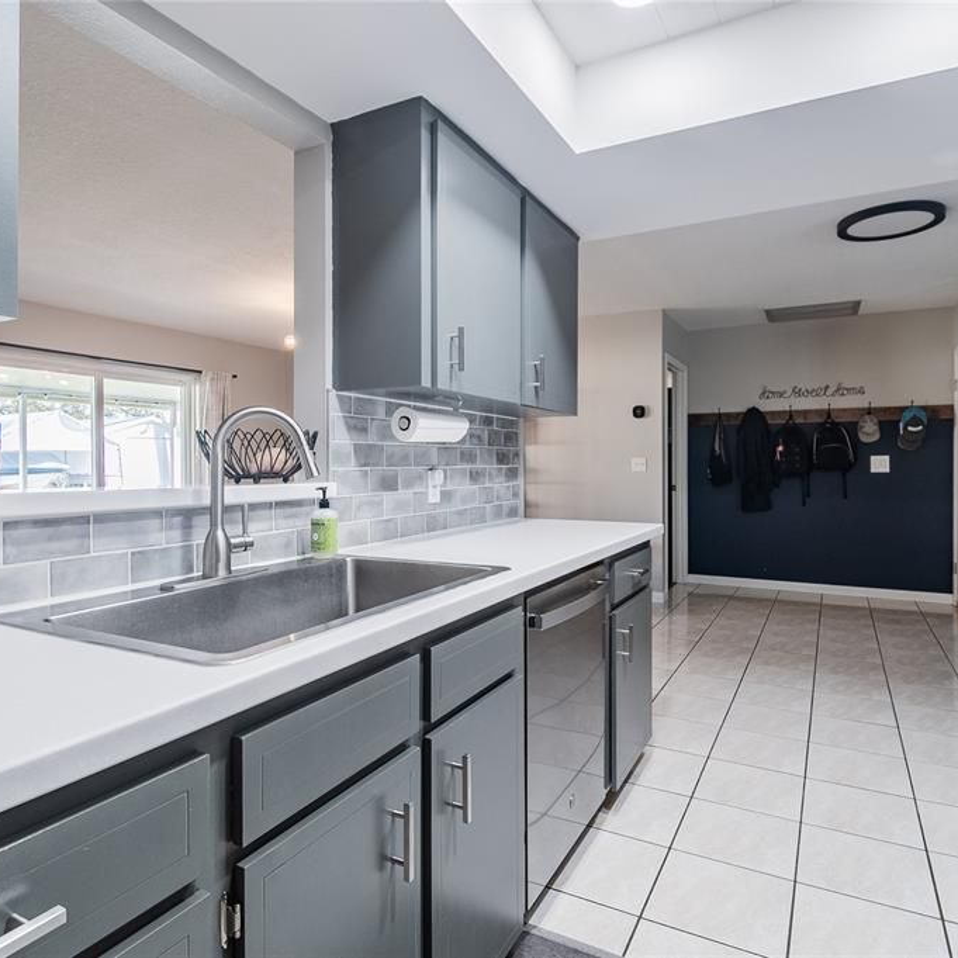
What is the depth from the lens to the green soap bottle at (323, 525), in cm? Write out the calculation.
Opposite edges: (324, 487), (323, 555)
Physical size across the view ≈ 18.8 cm
Apparent size = √((324 - 323)² + (555 - 487)²) = 68 px
Focal length ≈ 660 px
Depth = focal length × physical size / apparent size = 660 × 18.8 / 68 = 182.5 cm
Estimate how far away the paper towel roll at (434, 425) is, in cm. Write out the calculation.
Opposite edges: (389, 422), (468, 434)
Physical size across the view ≈ 25.1 cm
Apparent size = √((468 - 389)² + (434 - 422)²) = 80 px
Depth = focal length × physical size / apparent size = 660 × 25.1 / 80 = 207.1 cm
